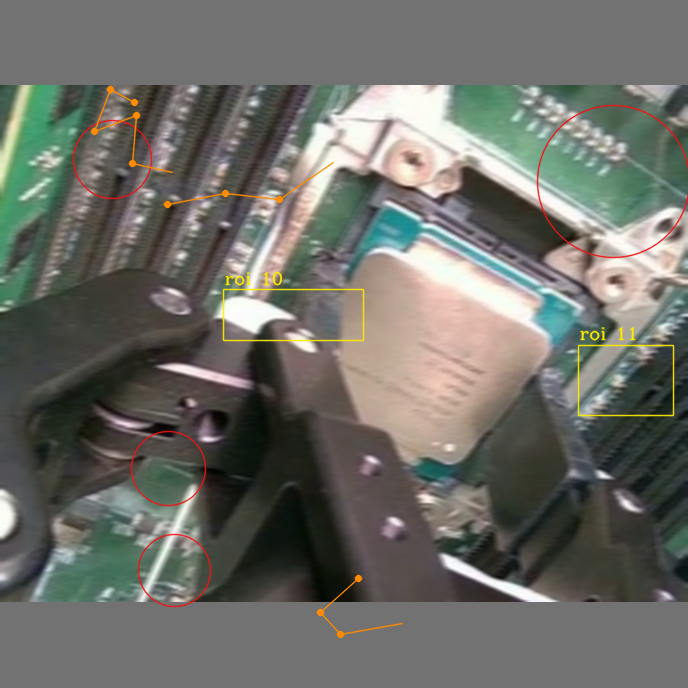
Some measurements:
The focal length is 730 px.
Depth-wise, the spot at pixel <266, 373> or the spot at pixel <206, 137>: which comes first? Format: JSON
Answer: {"answer": "spot at pixel <266, 373>"}
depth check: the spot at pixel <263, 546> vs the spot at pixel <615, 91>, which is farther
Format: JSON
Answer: {"answer": "spot at pixel <615, 91>"}
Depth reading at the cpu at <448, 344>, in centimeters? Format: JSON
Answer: {"answer_cm": 14.5}
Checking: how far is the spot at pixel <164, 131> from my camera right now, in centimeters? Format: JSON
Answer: {"answer_cm": 13.3}
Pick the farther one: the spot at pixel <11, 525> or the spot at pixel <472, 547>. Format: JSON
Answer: {"answer": "spot at pixel <472, 547>"}
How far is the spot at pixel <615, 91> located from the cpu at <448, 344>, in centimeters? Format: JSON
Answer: {"answer_cm": 5.4}
